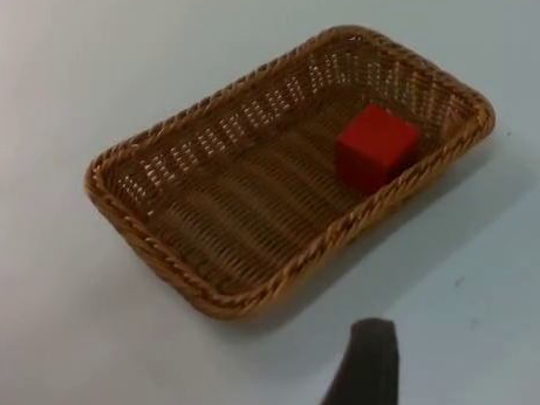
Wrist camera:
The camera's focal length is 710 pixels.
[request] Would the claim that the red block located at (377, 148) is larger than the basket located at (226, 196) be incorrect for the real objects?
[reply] Yes
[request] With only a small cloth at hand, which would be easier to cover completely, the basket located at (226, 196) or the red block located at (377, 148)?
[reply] The red block
